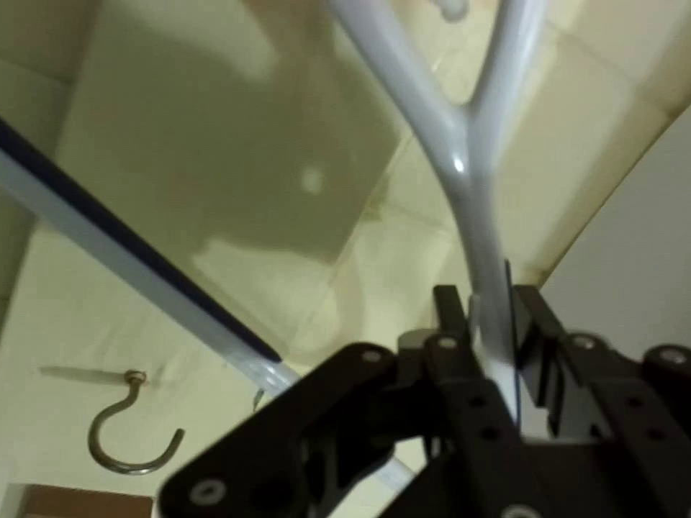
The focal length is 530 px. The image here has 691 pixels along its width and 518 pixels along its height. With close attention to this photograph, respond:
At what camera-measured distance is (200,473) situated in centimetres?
8.7

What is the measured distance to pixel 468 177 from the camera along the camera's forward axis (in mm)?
153

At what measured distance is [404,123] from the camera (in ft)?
0.55

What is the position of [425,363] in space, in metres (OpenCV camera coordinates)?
(0.018, 0.024, 0.119)

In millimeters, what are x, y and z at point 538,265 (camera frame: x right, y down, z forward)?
(86, 3, 231)

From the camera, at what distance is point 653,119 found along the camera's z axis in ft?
0.67

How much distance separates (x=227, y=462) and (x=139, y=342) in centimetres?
10.8

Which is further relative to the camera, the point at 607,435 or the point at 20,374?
the point at 20,374

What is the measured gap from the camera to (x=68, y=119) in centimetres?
14.9

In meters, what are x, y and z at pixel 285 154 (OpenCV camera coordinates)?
(-0.018, -0.032, 0.165)

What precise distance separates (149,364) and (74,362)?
2.3 cm

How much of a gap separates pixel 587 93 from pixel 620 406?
0.14 meters

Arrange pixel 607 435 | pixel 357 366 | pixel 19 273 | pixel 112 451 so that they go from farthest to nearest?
pixel 112 451 → pixel 19 273 → pixel 357 366 → pixel 607 435

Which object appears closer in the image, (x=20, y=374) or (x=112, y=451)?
(x=20, y=374)

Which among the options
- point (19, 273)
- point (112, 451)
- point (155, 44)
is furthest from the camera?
point (112, 451)

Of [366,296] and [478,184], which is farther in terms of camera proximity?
[366,296]

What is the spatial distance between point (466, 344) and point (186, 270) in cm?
9.7

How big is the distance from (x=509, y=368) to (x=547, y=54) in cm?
11.2

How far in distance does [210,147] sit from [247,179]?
0.56 inches

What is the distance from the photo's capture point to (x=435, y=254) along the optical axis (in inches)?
8.54

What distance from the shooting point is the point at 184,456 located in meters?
0.21

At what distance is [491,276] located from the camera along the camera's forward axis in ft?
0.52

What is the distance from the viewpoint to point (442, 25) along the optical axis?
0.16 meters
